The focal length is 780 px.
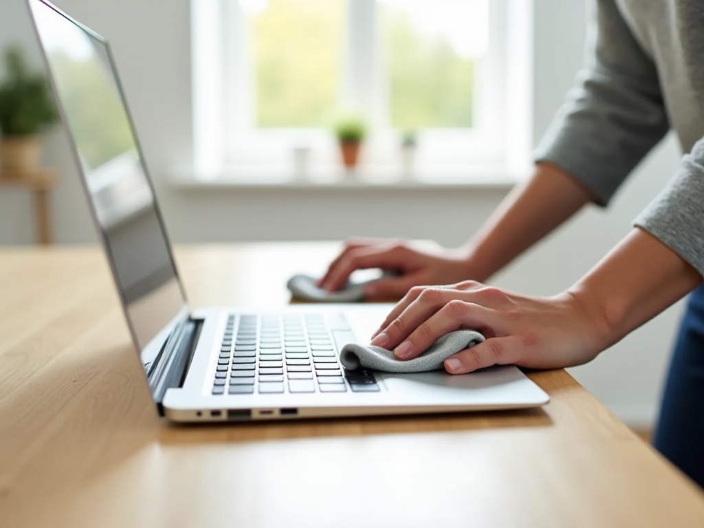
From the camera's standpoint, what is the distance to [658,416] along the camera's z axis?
3.56 feet

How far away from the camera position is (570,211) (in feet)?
3.50

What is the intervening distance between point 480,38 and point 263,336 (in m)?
2.18

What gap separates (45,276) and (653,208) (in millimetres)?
866

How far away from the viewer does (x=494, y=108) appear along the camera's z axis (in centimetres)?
266

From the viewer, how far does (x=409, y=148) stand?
2494 mm

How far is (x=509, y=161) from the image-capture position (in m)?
2.61

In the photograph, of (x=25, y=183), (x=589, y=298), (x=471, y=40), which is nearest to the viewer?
(x=589, y=298)

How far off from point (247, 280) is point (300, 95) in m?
1.70

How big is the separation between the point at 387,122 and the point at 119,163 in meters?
2.02

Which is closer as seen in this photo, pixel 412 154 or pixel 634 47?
pixel 634 47

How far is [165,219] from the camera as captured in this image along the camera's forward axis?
2.43m

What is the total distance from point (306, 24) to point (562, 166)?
1.79 m

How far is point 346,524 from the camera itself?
1.22ft

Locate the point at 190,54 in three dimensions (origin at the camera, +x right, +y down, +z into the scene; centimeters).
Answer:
(-49, -63, 236)

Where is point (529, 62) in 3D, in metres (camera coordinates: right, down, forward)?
(0.54, -0.61, 2.39)

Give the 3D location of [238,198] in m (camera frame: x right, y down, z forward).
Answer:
(-0.36, -0.21, 2.46)

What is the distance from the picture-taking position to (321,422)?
51cm

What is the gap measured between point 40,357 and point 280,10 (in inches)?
84.6

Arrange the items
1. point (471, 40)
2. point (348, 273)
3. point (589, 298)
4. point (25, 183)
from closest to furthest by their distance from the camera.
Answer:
point (589, 298)
point (348, 273)
point (25, 183)
point (471, 40)

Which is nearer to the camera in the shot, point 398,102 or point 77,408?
point 77,408

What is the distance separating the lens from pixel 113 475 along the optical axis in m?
0.43

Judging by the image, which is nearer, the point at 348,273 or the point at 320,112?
the point at 348,273
